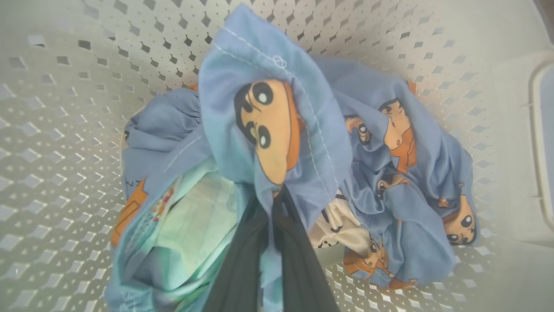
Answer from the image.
From the camera, how far is point (x=438, y=64)? Round it.
13 cm
Which sits further from the lens, point (x=56, y=115) or point (x=476, y=102)?
point (x=476, y=102)
Distance, point (x=445, y=75) to point (x=72, y=201)? Round it.
22 cm
depth of point (x=423, y=31)
Round it.
12 cm
